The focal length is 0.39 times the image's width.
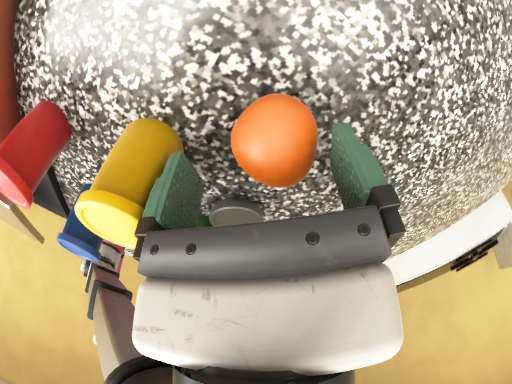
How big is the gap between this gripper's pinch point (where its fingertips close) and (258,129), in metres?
0.030

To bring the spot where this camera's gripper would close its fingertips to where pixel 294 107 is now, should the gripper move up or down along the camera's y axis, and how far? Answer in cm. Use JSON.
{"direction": "up", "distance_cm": 2.4}

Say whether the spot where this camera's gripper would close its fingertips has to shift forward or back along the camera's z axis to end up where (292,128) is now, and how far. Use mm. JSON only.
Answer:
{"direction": "back", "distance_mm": 28}

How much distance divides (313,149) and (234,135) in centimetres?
4.7

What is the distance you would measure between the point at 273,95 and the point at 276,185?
0.053 m

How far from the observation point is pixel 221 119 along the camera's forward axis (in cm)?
14.2

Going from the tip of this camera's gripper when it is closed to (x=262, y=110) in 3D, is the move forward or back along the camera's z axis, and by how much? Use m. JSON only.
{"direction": "back", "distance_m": 0.028}

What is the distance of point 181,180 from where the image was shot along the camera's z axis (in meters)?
0.117

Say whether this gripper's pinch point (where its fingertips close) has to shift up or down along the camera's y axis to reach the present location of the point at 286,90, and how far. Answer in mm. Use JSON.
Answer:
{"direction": "up", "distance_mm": 47}

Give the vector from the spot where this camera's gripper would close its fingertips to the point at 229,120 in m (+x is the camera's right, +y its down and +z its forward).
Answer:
(-0.022, -0.031, 0.014)

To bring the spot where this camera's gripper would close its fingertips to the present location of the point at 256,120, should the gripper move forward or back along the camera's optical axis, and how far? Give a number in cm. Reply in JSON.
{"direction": "back", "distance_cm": 2.8}

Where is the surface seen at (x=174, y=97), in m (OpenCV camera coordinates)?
(-0.059, -0.068, 0.125)

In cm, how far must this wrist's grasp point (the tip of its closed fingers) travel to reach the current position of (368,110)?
9.5

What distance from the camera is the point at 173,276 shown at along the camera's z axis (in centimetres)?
6.4

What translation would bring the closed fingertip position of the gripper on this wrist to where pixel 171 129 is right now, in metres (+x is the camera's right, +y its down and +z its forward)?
(-0.070, -0.027, 0.014)

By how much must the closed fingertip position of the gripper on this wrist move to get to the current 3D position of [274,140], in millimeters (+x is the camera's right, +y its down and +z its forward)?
(7, -4, -29)

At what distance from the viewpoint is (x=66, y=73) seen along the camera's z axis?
0.088 meters

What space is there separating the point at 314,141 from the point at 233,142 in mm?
48

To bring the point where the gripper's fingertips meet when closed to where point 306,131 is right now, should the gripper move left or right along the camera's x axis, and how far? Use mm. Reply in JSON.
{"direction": "right", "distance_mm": 26}

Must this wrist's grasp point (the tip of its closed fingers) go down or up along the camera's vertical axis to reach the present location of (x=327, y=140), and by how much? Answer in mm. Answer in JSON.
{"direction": "up", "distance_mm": 21}
